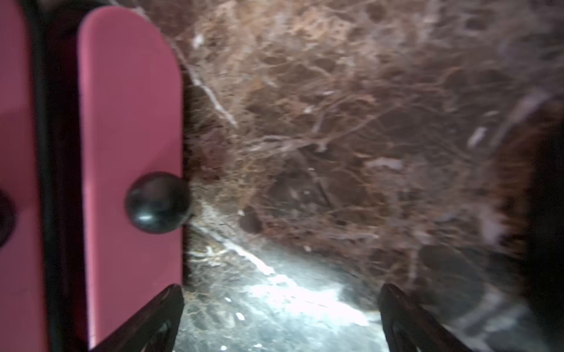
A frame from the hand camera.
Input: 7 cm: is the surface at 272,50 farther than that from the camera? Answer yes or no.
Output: yes
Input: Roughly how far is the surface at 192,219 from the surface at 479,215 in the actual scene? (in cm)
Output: They're about 15.9 cm apart.
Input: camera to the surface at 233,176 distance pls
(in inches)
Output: 5.0 in.
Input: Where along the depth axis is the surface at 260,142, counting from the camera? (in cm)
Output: 11.9 cm, roughly.
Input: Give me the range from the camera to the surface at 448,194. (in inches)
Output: Somewhere near 3.4 in.
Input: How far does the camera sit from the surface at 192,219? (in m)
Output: I'd estimate 0.143 m.
